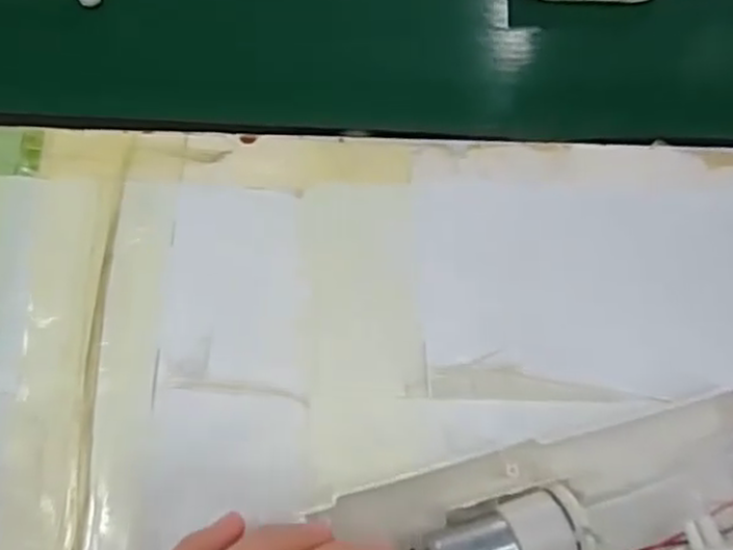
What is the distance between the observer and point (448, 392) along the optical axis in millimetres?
349

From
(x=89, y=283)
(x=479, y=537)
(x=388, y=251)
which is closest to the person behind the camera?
(x=479, y=537)

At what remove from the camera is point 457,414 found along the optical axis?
1.137 ft

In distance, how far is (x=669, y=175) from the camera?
0.406m

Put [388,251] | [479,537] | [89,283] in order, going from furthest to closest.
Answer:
1. [388,251]
2. [89,283]
3. [479,537]

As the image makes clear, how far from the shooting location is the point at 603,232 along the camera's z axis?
1.294 feet

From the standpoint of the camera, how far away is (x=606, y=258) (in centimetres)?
39.1

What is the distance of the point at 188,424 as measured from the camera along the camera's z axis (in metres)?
0.324

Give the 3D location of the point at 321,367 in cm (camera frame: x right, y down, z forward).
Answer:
(-2.3, 3.9, 34.2)

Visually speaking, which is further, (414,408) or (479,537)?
(414,408)

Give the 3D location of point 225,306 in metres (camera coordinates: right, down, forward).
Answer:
(-0.067, 0.013, 0.341)

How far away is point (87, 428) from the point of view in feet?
1.032

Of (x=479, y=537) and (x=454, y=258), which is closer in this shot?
(x=479, y=537)

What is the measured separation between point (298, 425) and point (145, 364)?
0.236 ft

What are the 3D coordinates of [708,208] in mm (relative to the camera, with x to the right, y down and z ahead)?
(164, -36, 403)

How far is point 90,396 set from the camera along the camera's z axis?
0.318 metres

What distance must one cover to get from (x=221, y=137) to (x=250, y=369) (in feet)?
0.388

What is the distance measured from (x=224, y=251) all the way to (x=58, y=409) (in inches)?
3.96

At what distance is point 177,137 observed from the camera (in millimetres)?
365

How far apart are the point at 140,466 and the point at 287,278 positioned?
104mm

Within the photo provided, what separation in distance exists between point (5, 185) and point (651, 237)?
0.317 m

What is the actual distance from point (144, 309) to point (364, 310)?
10.1 cm
